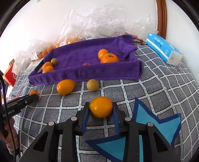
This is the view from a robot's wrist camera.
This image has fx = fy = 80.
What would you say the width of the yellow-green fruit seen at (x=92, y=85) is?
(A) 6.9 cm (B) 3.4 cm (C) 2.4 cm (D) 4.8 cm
(C) 2.4 cm

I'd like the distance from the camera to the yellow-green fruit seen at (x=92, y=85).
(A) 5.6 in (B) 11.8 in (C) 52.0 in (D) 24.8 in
(A) 5.6 in

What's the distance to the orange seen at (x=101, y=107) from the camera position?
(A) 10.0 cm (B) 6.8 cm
(A) 10.0 cm

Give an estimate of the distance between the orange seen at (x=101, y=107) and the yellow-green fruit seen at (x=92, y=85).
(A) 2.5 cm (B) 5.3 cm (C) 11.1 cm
(B) 5.3 cm

